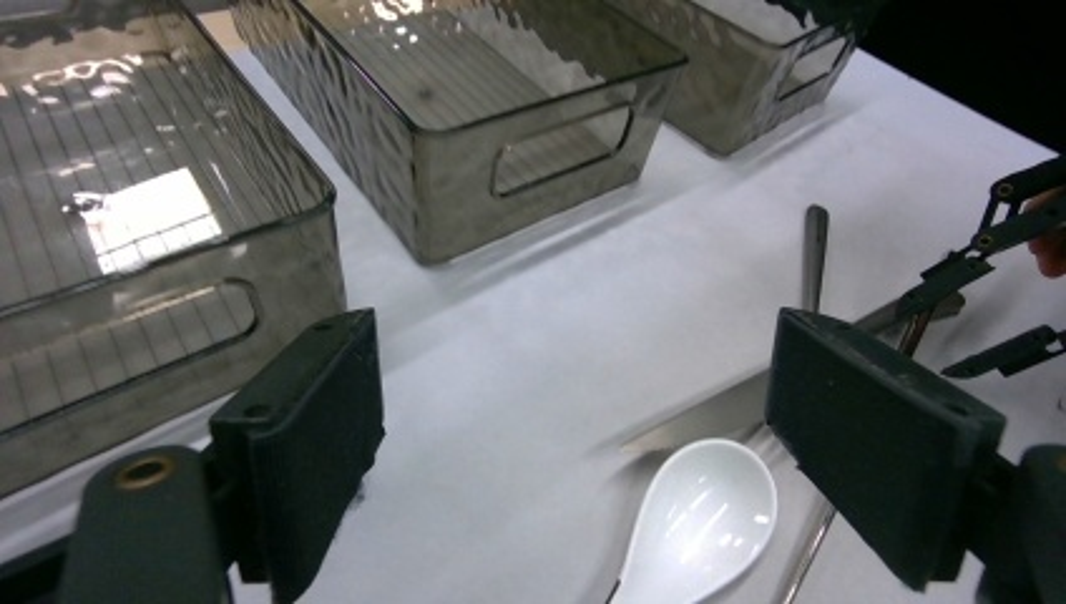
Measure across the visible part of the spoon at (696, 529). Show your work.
Actual size: about 4.8 cm
Edge pixels: (638, 510), (760, 551)
Size in pixels = sqrt((760 - 638)^2 + (551 - 510)^2) = 129 px
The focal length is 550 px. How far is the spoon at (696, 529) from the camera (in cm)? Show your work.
Depth = focal length * actual size / size in pixels = 550 * 4.8 / 129 = 20.5 cm
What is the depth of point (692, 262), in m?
0.29
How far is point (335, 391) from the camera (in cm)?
7.9
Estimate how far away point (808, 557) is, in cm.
20.2
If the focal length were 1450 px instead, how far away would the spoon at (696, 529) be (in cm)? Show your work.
Depth = focal length * actual size / size in pixels = 1450 * 4.8 / 129 = 54.0 cm
